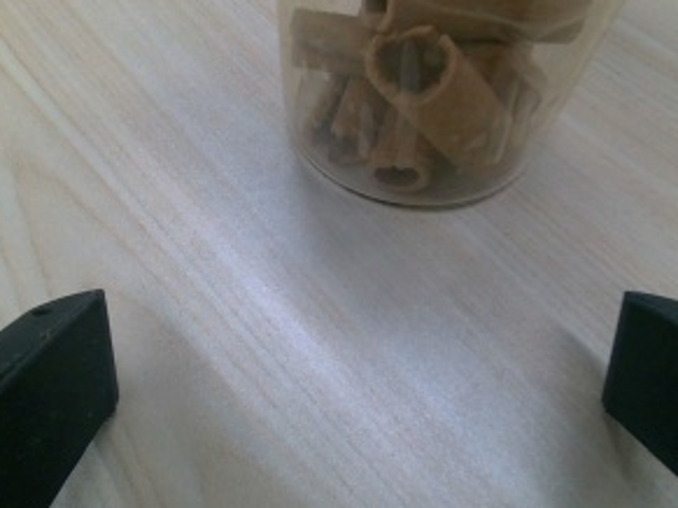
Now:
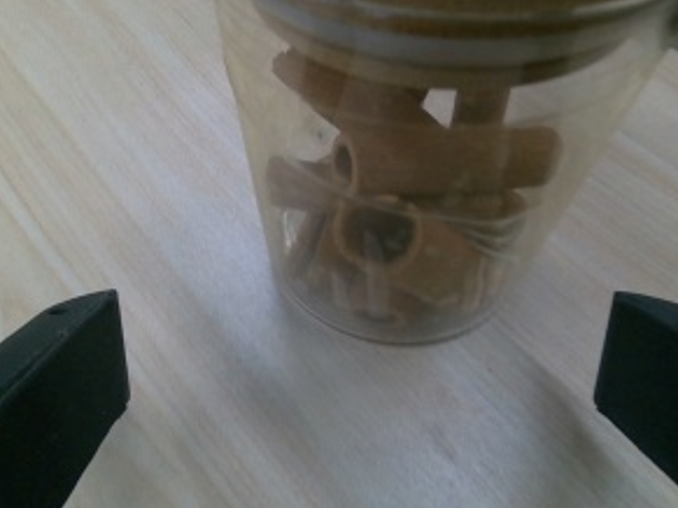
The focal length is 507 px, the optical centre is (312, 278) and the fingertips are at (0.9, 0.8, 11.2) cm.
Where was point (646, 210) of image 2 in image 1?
[660, 99]
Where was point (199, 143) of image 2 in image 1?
[213, 25]
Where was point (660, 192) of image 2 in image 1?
[673, 82]
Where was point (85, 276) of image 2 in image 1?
[98, 143]
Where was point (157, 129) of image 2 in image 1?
[169, 11]
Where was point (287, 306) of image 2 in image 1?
[307, 173]
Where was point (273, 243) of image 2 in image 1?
[294, 110]
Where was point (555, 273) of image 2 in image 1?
[571, 152]
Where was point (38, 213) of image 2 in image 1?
[48, 84]
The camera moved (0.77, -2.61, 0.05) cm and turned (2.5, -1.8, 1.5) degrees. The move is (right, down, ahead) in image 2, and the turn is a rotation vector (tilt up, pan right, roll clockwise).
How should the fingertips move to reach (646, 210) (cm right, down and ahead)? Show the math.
Same point in image 1: (660, 99)
Lens distortion: small
Without the rotation = (660, 99) rotated by (-2.5, 1.8, -1.5) degrees = (674, 111)
Shift in y = 111 - 210 = -99 px
Pixels from centre = 111 - 278 = -167 px
Depth = (focal length × move down - pixels from centre × move ahead) / shift = (507 × (-2.61) - (-167) × 0.05) / (-99) = (-1323.27 - (-8.35)) / (-99) = -1314.92 / (-99) = 13.3 cm
Right of the camera = (x - centre x) × depth / focal length = (646 - 312) × 13.3 / 507 = 8.8 cm
Down from the camera = (y - centre y) × depth / focal length = (210 - 278) × 13.3 / 507 = -1.8 cm
Offset = (right, down, depth) - fingertips = (8.8, -1.8, 13.3) - (0.9, 0.8, 11.2) = (7.9, -2.6, 2.1) cm
If I closed now, would that point be between the fingertips? no
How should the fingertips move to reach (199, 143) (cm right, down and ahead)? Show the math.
Same point in image 1: (213, 25)
Lens distortion: small
Without the rotation = (213, 25) rotated by (-2.5, 1.8, -1.5) degrees = (225, 56)
Shift in y = 56 - 143 = -87 px
Pixels from centre = 56 - 278 = -222 px
Depth = (focal length × move down - pixels from centre × move ahead) / shift = (507 × (-2.61) - (-222) × 0.05) / (-87) = (-1323.27 - (-11.1)) / (-87) = -1312.17 / (-87) = 15.1 cm
Right of the camera = (x - centre x) × depth / focal length = (199 - 312) × 15.1 / 507 = -3.4 cm
Down from the camera = (y - centre y) × depth / focal length = (143 - 278) × 15.1 / 507 = -4.0 cm
Offset = (right, down, depth) - fingertips = (-3.4, -4.0, 15.1) - (0.9, 0.8, 11.2) = (-4.3, -4.8, 3.9) cm
If I closed now, would that point be between the fingertips? no
